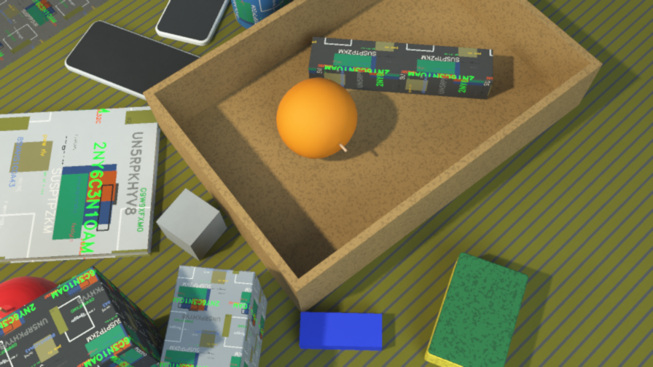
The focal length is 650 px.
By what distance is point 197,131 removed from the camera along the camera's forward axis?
2.352 feet

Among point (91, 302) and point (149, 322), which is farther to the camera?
point (149, 322)

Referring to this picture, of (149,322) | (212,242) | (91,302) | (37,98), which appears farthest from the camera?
(37,98)

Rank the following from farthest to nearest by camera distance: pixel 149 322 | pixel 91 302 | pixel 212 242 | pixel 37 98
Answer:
pixel 37 98
pixel 212 242
pixel 149 322
pixel 91 302

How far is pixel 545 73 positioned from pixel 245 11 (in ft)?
1.126

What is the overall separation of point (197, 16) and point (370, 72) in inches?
9.06

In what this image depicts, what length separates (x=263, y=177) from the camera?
27.17 inches

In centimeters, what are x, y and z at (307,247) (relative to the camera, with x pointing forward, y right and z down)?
(65.4, -1.9, 6.4)

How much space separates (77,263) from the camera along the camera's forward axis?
0.658m

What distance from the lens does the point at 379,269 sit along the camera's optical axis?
0.646 metres

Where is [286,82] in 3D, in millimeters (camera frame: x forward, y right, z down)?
(741, -46, -114)

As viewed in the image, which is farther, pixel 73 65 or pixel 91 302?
pixel 73 65

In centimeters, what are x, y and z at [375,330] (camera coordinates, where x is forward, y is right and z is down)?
(60.3, 4.5, 13.5)

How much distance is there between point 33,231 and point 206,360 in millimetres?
264

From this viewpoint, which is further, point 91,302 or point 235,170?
point 235,170

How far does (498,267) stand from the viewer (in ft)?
1.977

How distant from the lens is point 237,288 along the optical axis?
540 millimetres

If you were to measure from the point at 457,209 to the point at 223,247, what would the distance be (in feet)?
0.792

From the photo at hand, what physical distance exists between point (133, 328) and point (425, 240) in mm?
300

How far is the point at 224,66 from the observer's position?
27.32 inches

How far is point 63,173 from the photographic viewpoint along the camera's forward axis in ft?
2.256

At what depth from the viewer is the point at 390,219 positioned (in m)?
0.587

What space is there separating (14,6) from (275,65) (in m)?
1.490
